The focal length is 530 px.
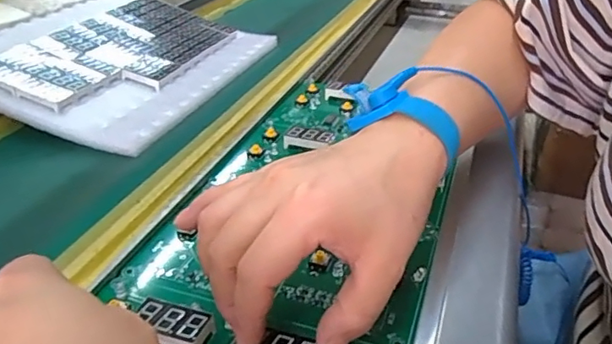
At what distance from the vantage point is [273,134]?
0.442 metres

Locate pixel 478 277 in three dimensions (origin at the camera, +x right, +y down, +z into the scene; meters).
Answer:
(0.096, 0.059, 0.290)

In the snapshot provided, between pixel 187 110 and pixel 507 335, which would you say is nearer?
pixel 507 335

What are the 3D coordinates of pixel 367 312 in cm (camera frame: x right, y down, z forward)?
(2.8, 6.3, 23.6)

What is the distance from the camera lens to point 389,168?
0.248 meters

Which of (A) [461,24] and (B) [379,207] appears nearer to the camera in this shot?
(B) [379,207]

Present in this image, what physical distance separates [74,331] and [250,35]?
1.597 ft

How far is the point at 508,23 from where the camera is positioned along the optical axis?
1.174ft

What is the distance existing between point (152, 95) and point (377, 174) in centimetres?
29.0

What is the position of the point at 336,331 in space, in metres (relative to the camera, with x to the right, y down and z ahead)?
(0.014, 0.071, 0.237)

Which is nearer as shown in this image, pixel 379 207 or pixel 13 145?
pixel 379 207

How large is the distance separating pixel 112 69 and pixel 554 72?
0.366m

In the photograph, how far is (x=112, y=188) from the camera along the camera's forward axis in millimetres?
383

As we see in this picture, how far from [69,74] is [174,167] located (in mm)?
157

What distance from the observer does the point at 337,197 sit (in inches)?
9.09

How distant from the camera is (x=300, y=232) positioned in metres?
0.225

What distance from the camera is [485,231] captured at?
32.4 centimetres

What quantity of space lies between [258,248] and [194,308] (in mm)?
68

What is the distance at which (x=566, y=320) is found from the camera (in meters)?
0.467

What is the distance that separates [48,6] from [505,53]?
46.0 centimetres

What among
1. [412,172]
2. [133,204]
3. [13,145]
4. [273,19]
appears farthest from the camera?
[273,19]

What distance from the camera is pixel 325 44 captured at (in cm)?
61.6

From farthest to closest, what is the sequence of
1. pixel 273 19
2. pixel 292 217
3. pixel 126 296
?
1. pixel 273 19
2. pixel 126 296
3. pixel 292 217
